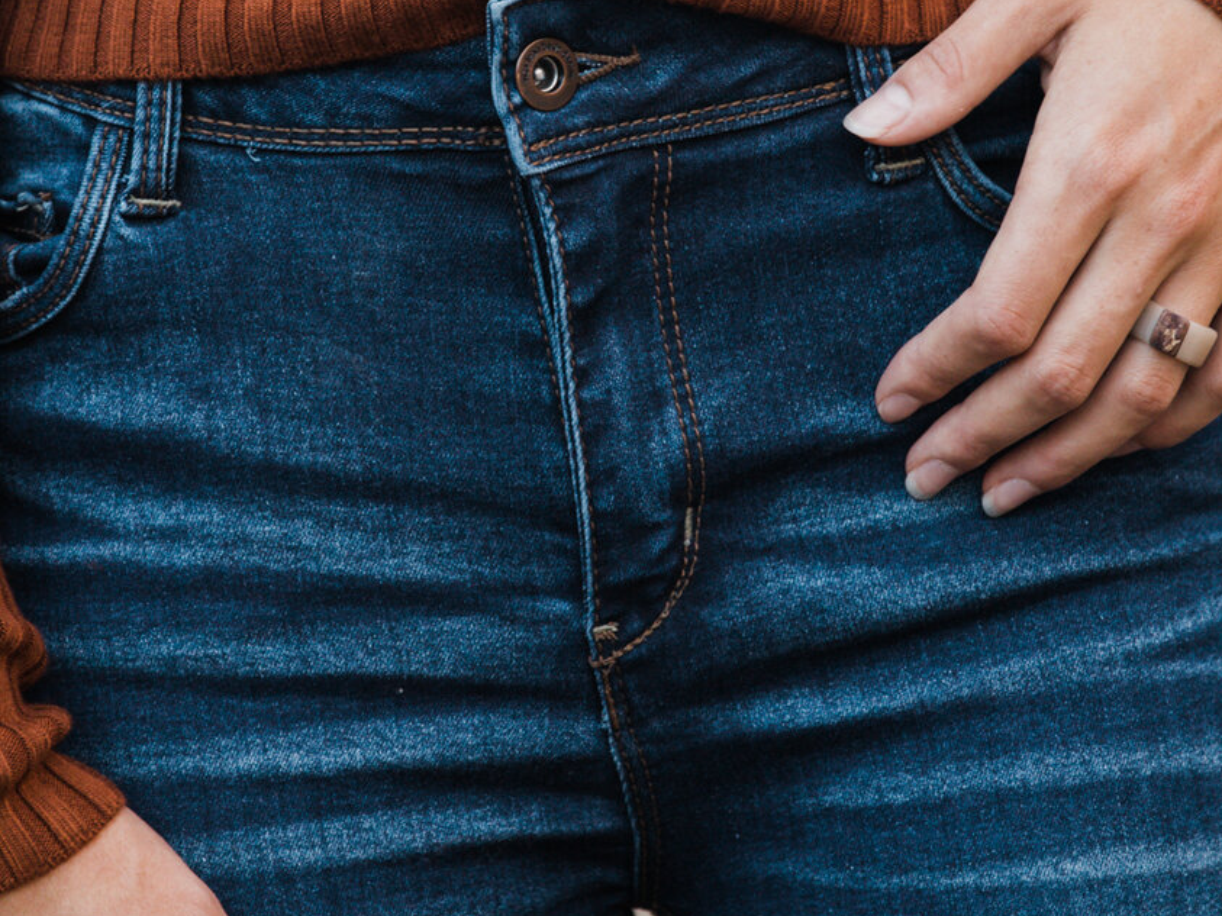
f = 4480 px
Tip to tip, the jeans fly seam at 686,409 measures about 0.13 meters.
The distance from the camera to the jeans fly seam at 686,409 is 1.22 meters.
